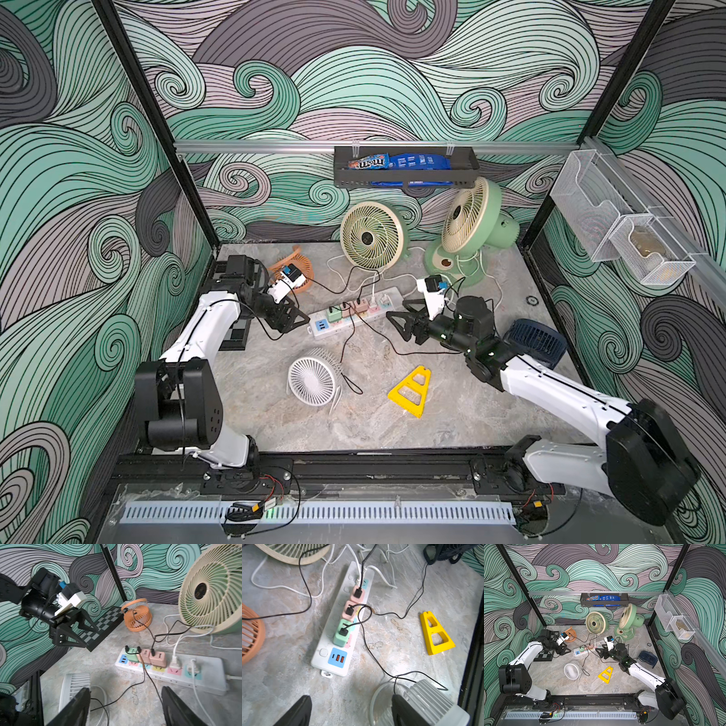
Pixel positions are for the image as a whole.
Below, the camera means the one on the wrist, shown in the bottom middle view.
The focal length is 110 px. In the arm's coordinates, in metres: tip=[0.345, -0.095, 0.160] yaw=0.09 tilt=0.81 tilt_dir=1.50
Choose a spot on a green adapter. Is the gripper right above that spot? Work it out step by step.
Green adapter: pixel (341, 635)
Spot straight below the gripper: (340, 686)
Error right in the picture ≈ -0.005 m
Error up in the picture ≈ 0.085 m
Picture right, in the arm's axes = (cos(yaw), sin(yaw)) = (cos(0.09), sin(0.09)) = (0.996, 0.090)
Picture up, in the arm's axes = (-sin(yaw), cos(yaw)) = (-0.090, 0.996)
Move = error right * picture right + error up * picture up = -0.005 * (0.996, 0.090) + 0.085 * (-0.090, 0.996) = (-0.013, 0.084) m
Target = tip + move = (0.345, -0.095) + (-0.013, 0.084) = (0.332, -0.011) m
Length of the move = sqrt((-0.013)^2 + 0.084^2) = 0.085 m
Lined up (within 0.02 m)? 0.085 >= 0.02, so no
